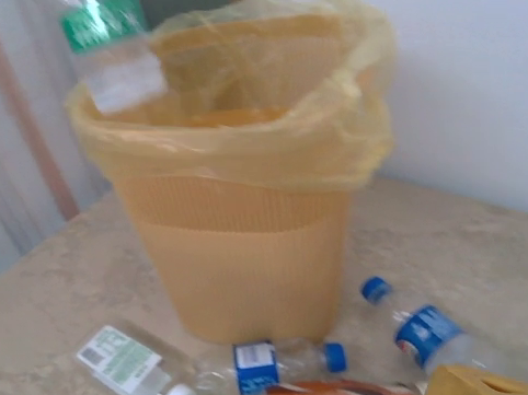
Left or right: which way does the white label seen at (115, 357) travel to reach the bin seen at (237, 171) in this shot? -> right
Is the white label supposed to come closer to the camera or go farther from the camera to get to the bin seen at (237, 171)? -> closer
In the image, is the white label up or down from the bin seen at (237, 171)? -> down
